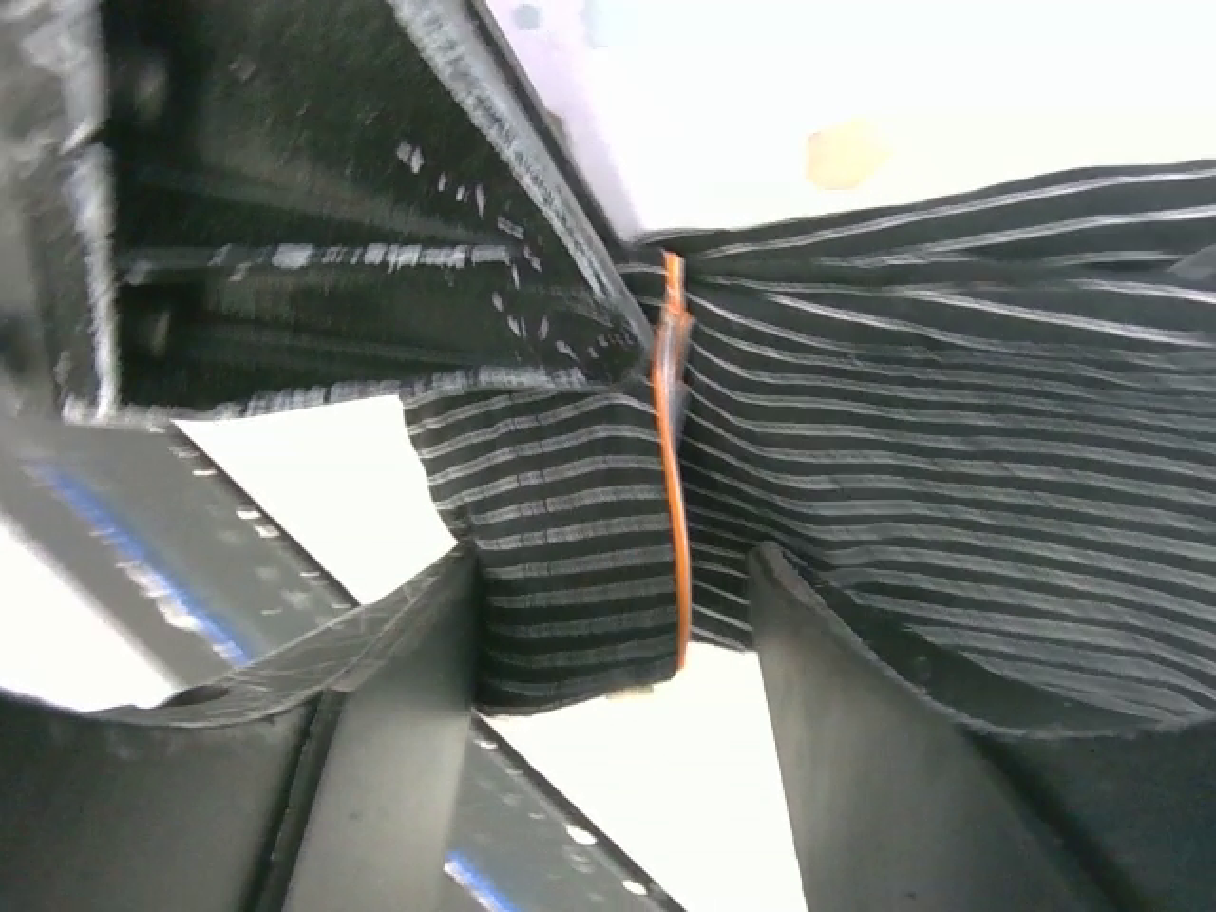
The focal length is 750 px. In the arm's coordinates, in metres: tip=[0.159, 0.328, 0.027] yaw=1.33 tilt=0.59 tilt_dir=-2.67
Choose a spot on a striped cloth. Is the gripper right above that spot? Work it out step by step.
Striped cloth: at (956, 403)
Going straight down, the gripper lands at: (616, 557)
Error right in the image ≈ 0.056 m
Error up in the image ≈ 0.036 m
Image right, in the arm's axes = (cos(yaw), sin(yaw)) = (cos(1.33), sin(1.33)) = (0.238, 0.971)
Image up, in the arm's axes = (-sin(yaw), cos(yaw)) = (-0.971, 0.238)
Move = error right · image right + error up · image up = 0.056 · (0.238, 0.971) + 0.036 · (-0.971, 0.238) = (-0.022, 0.063) m
New position = tip + move = (0.159, 0.328) + (-0.022, 0.063) = (0.137, 0.391) m
Distance to move = √((-0.022)² + 0.063²) = 0.067 m
Lined up (within 0.02 m)? 0.067 ≥ 0.02, so no
